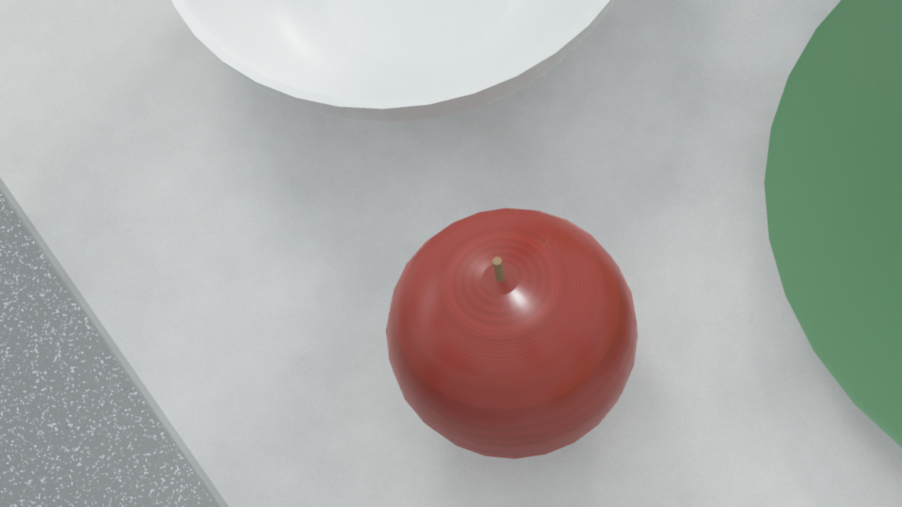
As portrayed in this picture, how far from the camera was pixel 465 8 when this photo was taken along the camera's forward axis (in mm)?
674

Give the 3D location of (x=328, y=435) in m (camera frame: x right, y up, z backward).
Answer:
(-0.037, -0.055, -0.608)

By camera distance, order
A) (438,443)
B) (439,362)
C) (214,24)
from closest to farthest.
1. (439,362)
2. (438,443)
3. (214,24)

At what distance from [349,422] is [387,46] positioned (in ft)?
0.443

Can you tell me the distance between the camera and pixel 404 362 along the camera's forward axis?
0.562m

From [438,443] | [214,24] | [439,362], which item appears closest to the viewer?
[439,362]

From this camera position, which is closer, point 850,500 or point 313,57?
point 850,500

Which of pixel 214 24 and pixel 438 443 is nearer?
pixel 438 443

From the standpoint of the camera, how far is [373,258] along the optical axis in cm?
63.6

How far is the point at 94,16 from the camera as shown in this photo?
0.695 metres

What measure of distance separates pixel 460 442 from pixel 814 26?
0.195 metres

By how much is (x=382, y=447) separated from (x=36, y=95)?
7.18 inches

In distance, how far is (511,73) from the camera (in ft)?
1.978

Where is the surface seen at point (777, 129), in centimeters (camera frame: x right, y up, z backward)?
(10.2, 3.9, -62.3)

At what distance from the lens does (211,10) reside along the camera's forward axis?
25.72 inches

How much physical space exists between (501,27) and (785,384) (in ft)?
0.516

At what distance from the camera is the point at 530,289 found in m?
0.549

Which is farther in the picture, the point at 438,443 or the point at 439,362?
the point at 438,443

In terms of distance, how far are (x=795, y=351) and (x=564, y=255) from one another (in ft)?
0.297

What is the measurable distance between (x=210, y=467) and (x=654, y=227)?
0.156 meters

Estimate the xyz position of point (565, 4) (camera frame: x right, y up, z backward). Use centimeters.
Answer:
(3.8, 8.2, -65.9)

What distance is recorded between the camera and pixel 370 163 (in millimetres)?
653

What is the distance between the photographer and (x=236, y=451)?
60.9cm
